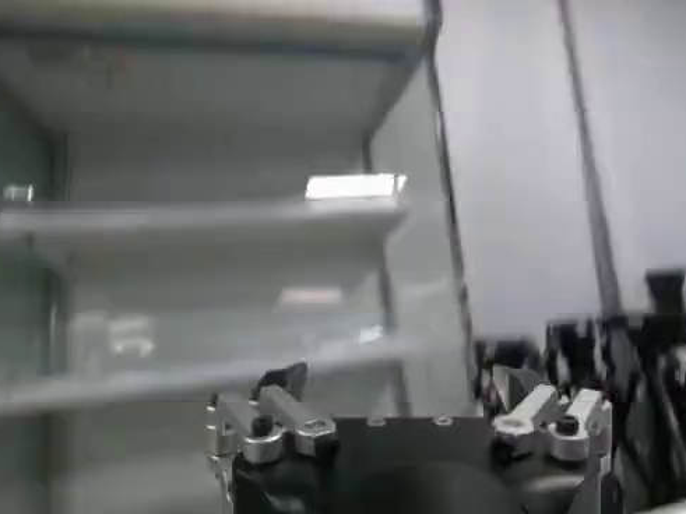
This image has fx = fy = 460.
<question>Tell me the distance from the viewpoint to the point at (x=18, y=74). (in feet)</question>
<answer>It's 3.6 ft away.</answer>
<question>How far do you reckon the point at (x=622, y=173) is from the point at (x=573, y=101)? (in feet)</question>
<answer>1.3 ft or so.</answer>
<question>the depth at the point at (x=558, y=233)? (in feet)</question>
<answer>The point at (x=558, y=233) sits about 6.2 ft away.</answer>
